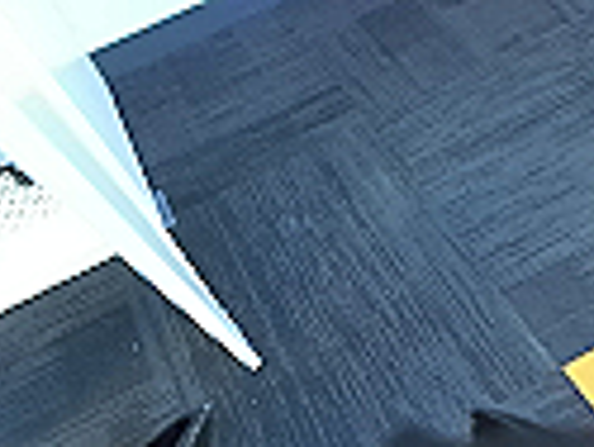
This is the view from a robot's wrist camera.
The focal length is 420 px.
Relative to the camera, the surface at (64, 254) sits at a depth of 824 mm.
The camera's distance to the surface at (373, 382) comes out to 739 mm.
Of the two, the surface at (477, 121) and the surface at (358, 287), the one nearest the camera is the surface at (358, 287).
As far as I can tell, the surface at (434, 192) is 881 mm from the camera.
In this image, the depth of the surface at (235, 249) is roughly 874 mm.
From the lens, the surface at (430, 235) is about 842 mm away.
The distance of the surface at (430, 235) from the surface at (358, 287) is about 180 mm.
